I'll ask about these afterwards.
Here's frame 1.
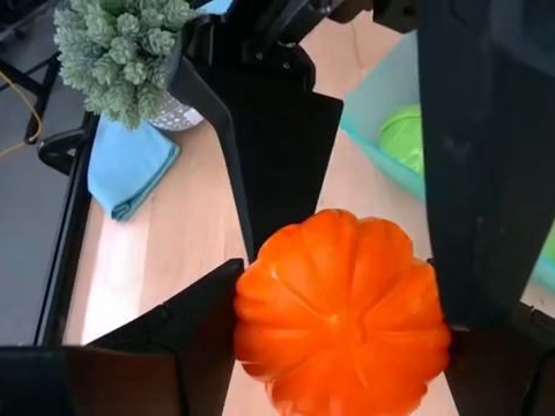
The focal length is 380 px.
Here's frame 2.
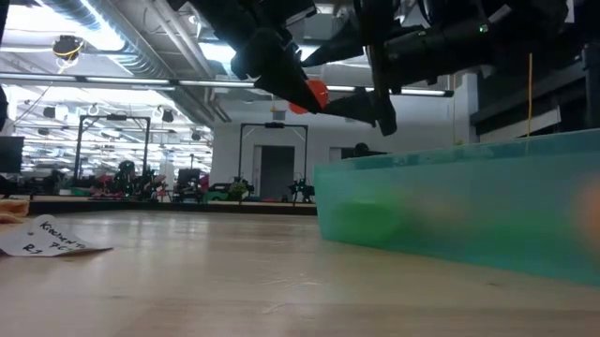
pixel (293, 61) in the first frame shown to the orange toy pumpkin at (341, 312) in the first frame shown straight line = 88 mm
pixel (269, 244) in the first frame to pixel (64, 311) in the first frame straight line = 392 mm
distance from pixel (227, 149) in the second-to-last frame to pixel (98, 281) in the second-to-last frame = 334 mm
